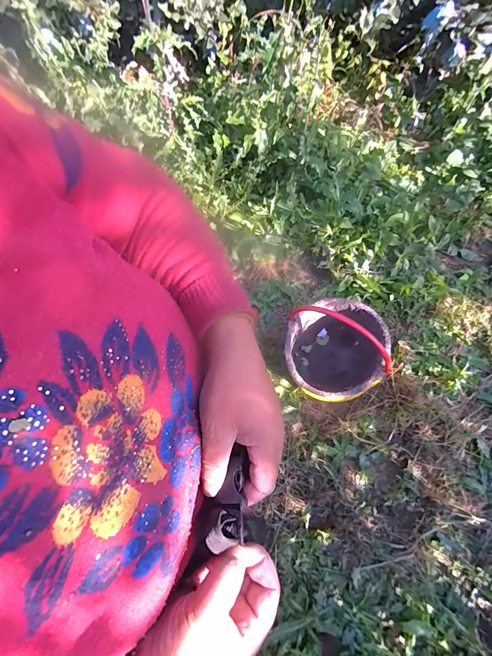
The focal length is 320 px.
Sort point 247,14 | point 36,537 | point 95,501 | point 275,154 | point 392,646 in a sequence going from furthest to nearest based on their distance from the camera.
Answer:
1. point 247,14
2. point 275,154
3. point 392,646
4. point 95,501
5. point 36,537

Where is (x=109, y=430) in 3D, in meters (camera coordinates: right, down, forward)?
(-0.078, 0.059, 0.183)

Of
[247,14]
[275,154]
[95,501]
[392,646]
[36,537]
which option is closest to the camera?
[36,537]

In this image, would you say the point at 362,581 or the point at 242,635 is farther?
the point at 362,581

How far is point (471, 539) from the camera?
1.067 metres

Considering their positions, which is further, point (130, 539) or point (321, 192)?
point (321, 192)

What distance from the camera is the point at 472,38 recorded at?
1531 millimetres

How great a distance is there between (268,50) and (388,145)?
895 mm

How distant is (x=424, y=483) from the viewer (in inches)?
44.40

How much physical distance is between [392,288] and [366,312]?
13.11 inches

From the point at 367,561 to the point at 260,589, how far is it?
1.069 m

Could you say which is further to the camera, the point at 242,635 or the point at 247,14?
the point at 247,14

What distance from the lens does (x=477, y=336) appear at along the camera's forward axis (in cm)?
136.1

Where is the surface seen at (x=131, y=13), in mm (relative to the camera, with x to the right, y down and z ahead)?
(-725, -1990, 2025)

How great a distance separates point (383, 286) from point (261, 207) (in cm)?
69.3

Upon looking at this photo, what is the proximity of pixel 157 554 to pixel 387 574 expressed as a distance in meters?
1.186

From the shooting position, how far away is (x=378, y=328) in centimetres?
118.3

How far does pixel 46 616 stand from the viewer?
156 millimetres

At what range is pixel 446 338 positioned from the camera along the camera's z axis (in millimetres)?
1375

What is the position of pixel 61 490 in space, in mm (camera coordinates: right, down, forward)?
(-91, 81, 159)

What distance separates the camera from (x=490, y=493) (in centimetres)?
112.2

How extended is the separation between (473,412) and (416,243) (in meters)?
0.808

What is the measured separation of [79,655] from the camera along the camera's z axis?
17.2 centimetres
